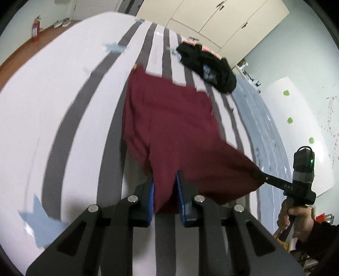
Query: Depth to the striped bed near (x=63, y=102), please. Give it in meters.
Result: Approximately 0.211 m.
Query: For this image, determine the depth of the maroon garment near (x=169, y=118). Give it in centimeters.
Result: 27.3 cm or so.
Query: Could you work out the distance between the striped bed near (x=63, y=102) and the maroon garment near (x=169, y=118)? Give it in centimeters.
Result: It comes to 24.2 cm.
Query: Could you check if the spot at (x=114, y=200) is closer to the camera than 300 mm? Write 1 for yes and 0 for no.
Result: 1
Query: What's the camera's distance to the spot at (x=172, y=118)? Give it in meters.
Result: About 0.277 m from the camera.
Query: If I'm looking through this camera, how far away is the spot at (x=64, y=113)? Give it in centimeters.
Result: The camera is 20.4 cm from the spot at (x=64, y=113).
